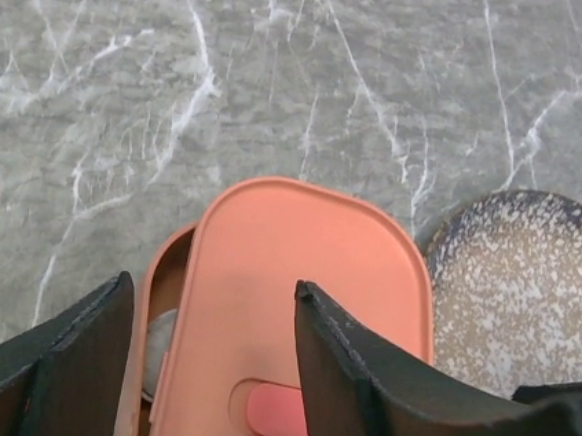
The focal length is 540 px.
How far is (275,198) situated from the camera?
0.740 feet

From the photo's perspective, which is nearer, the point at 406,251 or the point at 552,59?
the point at 406,251

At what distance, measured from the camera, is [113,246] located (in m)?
0.242

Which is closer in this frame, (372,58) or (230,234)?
(230,234)

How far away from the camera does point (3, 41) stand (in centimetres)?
25.6

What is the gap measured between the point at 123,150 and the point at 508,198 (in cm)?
23.9

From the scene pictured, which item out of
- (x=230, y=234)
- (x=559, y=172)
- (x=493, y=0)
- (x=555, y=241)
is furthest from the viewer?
(x=493, y=0)

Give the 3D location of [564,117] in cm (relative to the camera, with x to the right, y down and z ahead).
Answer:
(22.2, -8.2, 46.4)

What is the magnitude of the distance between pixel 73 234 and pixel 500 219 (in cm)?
25.7

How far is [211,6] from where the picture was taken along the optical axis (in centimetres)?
33.2

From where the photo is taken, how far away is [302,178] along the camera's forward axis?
310 millimetres

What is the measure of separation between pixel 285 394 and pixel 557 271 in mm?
249

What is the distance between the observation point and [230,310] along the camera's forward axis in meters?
0.195

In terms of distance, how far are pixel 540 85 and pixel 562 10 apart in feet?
0.415

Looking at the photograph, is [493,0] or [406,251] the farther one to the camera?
[493,0]

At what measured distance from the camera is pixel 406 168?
1.159ft

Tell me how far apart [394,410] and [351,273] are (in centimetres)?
16.0

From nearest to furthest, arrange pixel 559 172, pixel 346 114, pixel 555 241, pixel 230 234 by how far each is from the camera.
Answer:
pixel 230 234
pixel 346 114
pixel 555 241
pixel 559 172

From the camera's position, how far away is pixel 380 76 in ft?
1.241

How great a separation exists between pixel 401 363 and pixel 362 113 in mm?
281

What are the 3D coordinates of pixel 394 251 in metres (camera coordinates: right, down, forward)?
(0.043, 0.014, 0.236)

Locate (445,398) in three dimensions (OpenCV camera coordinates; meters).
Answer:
(0.020, 0.024, 0.072)

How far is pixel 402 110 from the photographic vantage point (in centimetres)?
37.4
